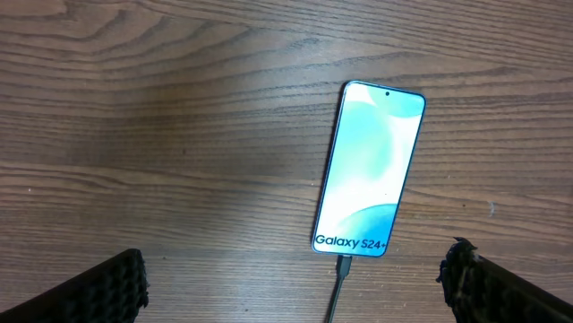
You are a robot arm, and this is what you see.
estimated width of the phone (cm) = 7
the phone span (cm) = 16
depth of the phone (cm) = 25
